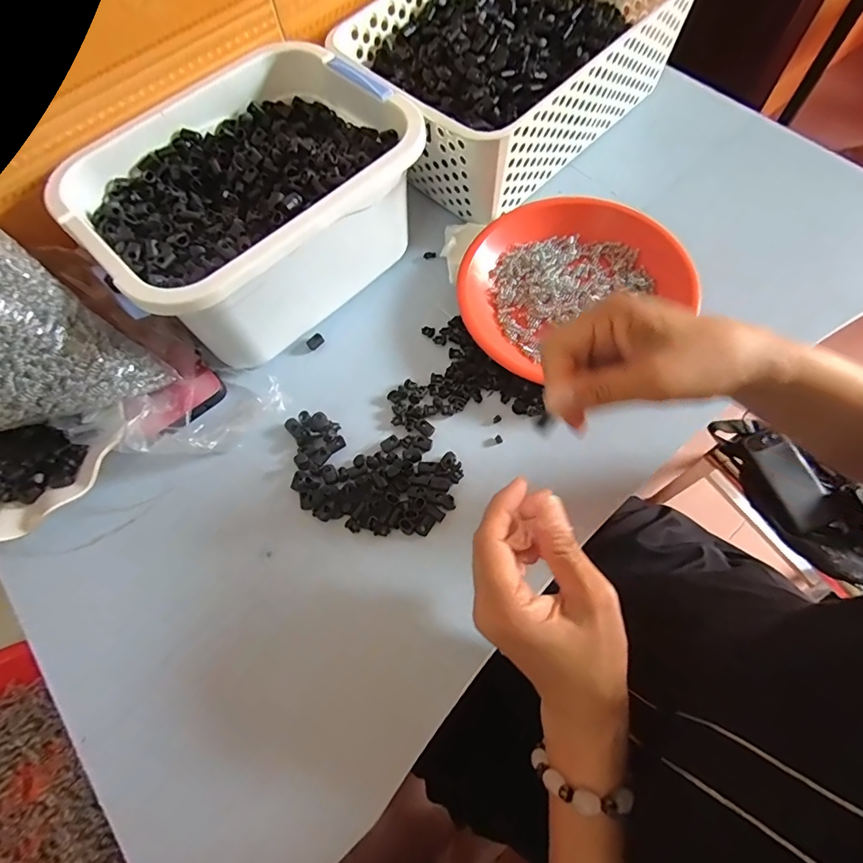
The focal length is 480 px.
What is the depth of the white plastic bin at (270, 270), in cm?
41.2
